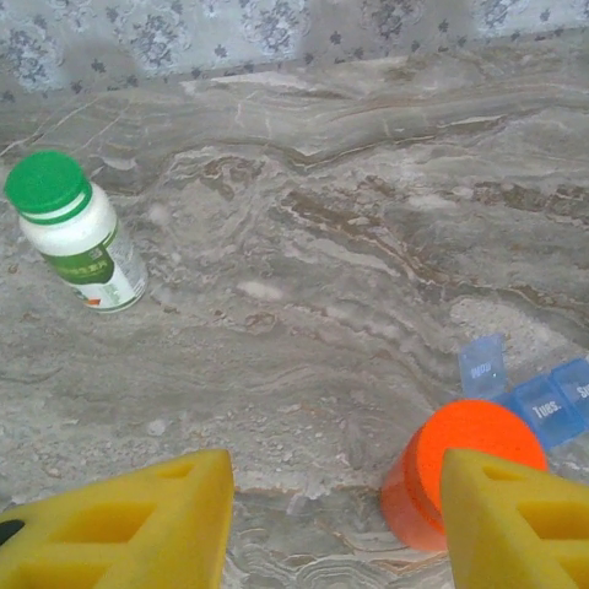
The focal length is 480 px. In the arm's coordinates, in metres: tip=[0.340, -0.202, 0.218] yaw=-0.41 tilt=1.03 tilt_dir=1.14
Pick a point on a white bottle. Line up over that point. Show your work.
White bottle: at (73, 233)
Spot straight below the gripper: (322, 563)
Gap right in the picture ~ -0.142 m
Gap up in the picture ~ 0.151 m
Picture right, in the arm's axes = (cos(yaw), sin(yaw)) = (cos(-0.41), sin(-0.41)) = (0.917, -0.399)
Picture up, in the arm's axes = (-sin(yaw), cos(yaw)) = (0.399, 0.917)
Move = gap right * picture right + gap up * picture up = -0.142 * (0.917, -0.399) + 0.151 * (0.399, 0.917) = (-0.070, 0.195) m
New position = tip + move = (0.340, -0.202) + (-0.070, 0.195) = (0.270, -0.007) m
Distance to move = sqrt((-0.070)**2 + 0.195**2) = 0.207 m
Lined up before the move (within 0.02 m)? 0.207 >= 0.02, so no
